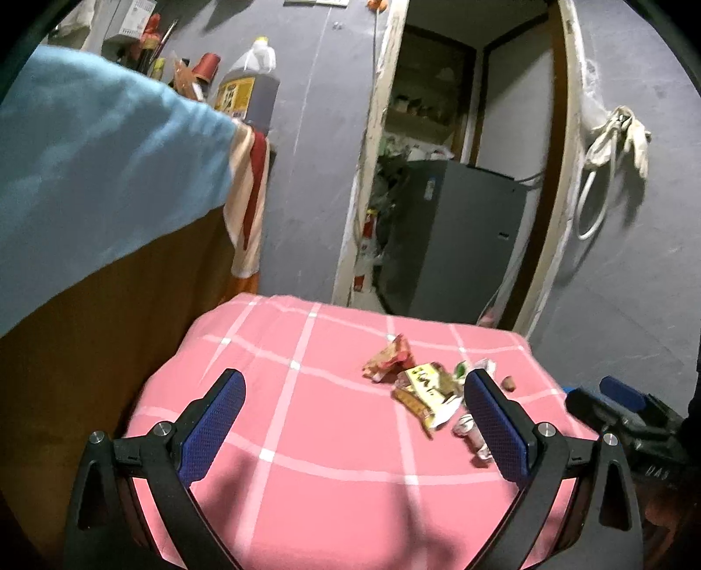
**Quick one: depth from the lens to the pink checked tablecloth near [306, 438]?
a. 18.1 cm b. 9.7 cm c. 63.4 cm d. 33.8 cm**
a. 18.1 cm

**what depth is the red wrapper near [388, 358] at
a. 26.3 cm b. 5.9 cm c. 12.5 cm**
a. 26.3 cm

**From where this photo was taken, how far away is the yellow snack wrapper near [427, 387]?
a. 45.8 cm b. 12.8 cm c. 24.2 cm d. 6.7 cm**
c. 24.2 cm

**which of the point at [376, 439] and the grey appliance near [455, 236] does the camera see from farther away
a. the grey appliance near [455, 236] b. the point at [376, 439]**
a. the grey appliance near [455, 236]

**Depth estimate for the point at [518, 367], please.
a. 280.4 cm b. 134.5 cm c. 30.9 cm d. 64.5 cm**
c. 30.9 cm

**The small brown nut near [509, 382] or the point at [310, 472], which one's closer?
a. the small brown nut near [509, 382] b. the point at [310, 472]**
b. the point at [310, 472]

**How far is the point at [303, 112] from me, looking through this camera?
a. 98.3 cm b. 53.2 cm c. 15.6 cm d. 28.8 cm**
b. 53.2 cm

